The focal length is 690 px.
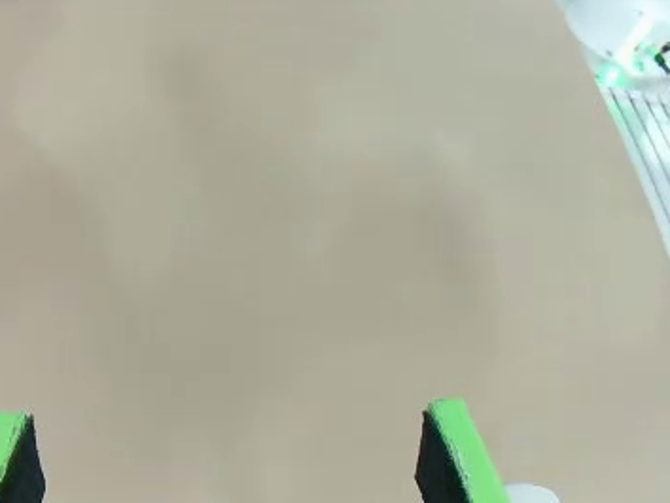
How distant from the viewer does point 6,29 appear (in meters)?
0.51

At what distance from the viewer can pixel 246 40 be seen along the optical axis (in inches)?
21.75

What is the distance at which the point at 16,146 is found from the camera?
44.5 cm

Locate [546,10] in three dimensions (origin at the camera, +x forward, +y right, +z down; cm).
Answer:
(67.8, 23.0, -25.1)

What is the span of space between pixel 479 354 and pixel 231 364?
0.515ft

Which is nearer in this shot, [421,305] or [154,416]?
[154,416]

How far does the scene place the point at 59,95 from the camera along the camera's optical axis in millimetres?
480

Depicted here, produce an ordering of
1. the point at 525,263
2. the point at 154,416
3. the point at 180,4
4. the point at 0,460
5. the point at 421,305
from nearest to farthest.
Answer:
the point at 0,460
the point at 154,416
the point at 421,305
the point at 525,263
the point at 180,4

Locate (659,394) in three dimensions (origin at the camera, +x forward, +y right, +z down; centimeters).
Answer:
(44.0, 23.0, 9.9)

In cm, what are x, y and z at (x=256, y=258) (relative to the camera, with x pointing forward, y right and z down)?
(43.5, -5.0, 0.4)

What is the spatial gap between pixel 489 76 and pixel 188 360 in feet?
1.22

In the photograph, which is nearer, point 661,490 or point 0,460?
point 0,460

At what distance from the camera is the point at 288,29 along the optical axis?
0.57 m

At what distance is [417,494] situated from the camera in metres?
0.37

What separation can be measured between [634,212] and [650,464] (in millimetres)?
214

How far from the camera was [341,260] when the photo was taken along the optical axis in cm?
44.8

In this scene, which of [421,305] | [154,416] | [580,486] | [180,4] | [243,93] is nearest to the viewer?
[154,416]

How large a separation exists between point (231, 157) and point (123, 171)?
7.7cm

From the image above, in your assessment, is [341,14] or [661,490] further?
[341,14]

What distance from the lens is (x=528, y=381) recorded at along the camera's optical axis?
1.400 feet

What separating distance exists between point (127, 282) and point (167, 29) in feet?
0.82

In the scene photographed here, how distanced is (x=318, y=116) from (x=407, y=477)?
0.28m

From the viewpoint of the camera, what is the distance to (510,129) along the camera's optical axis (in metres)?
0.56
